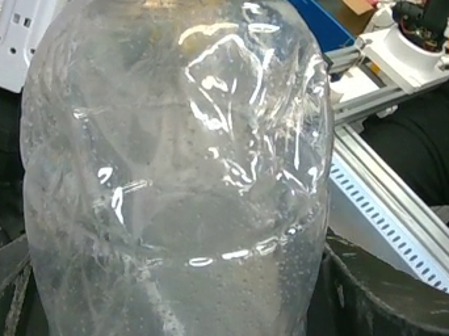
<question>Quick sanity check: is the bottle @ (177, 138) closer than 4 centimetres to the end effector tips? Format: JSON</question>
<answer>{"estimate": false}</answer>
